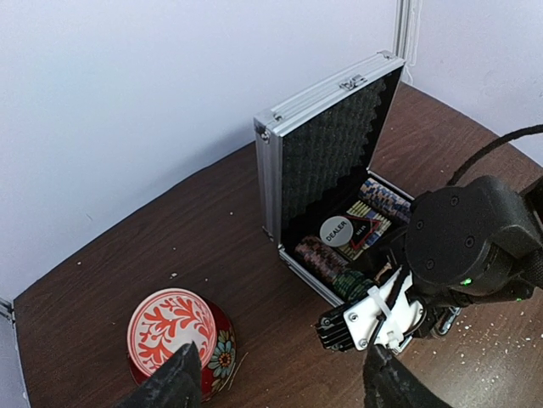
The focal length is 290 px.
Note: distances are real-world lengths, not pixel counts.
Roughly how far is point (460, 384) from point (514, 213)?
29.0cm

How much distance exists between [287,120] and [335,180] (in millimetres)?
220

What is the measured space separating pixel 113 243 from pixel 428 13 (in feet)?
3.02

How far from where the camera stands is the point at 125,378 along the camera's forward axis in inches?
12.32

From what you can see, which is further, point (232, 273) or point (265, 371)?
point (232, 273)

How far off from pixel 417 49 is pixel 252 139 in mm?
560

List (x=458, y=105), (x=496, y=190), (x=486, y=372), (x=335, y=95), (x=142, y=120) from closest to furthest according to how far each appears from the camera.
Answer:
(x=496, y=190) → (x=335, y=95) → (x=486, y=372) → (x=142, y=120) → (x=458, y=105)

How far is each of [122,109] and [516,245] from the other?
19.47 inches

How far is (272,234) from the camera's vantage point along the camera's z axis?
0.36m

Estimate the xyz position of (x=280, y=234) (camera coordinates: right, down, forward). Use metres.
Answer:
(0.002, 0.027, 0.354)

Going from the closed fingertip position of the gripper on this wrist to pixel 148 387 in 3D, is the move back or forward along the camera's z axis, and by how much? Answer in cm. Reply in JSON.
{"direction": "back", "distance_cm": 3.1}

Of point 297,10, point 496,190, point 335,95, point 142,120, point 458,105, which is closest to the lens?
point 496,190

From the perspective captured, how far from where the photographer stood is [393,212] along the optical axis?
39.8 cm

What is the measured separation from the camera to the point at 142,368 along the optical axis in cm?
26.5

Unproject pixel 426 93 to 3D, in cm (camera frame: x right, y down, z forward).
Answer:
(39.8, -31.9, 65.8)

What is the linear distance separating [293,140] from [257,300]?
0.22 metres

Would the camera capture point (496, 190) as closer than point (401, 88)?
Yes

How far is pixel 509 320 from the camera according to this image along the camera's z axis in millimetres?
301

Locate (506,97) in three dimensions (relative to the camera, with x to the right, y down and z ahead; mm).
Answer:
(567, -285, 515)

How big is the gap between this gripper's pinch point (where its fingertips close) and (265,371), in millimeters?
265

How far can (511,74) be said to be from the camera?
1.549 ft

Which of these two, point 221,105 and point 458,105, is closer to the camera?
point 221,105

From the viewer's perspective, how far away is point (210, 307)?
0.35 metres

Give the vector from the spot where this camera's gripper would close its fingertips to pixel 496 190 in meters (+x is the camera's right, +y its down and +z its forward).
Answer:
(0.112, -0.064, 0.026)

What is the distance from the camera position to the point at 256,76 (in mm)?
506

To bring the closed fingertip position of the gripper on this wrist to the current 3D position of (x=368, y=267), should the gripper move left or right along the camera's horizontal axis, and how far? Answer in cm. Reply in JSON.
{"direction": "right", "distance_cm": 8.6}

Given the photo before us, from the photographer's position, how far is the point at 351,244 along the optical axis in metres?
0.38
